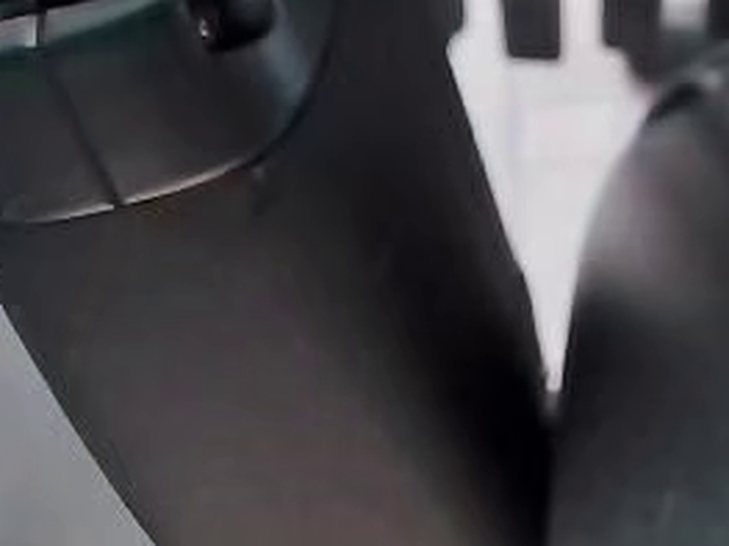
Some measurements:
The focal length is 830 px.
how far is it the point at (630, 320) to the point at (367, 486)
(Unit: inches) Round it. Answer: 1 inch
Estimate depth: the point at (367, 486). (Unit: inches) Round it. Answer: 3 inches
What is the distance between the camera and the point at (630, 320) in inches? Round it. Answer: 3 inches
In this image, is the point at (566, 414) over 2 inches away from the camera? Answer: Yes
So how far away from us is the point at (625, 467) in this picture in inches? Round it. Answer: 3 inches
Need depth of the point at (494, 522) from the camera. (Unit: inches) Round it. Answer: 3 inches
